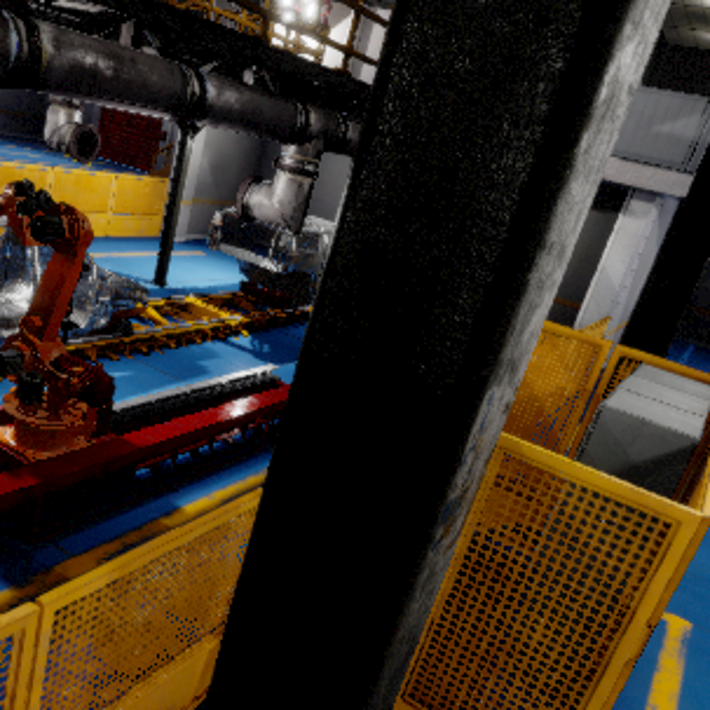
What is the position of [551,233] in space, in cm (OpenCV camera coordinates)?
(38, -23, 162)

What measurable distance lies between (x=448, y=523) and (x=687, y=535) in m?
2.19

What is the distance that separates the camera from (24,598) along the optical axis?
190 inches

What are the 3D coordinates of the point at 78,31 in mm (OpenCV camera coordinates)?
(-2184, -2501, 5799)

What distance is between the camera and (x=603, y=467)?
5.40 meters

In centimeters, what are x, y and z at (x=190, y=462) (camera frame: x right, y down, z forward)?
(-175, 115, 761)

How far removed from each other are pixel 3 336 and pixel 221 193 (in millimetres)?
13963

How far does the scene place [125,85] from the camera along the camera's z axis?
613 cm

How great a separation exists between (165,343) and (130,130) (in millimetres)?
26719

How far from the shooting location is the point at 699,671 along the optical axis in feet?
22.1

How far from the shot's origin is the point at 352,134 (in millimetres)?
9952

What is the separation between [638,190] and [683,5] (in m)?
3.99

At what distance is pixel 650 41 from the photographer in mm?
1732

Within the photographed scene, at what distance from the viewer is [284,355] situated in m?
12.4

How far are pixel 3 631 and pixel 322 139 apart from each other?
25.1 feet

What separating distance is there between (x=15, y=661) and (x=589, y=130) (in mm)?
2667

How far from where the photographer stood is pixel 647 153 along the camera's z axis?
14627 millimetres

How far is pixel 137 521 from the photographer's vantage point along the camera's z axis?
20.4ft
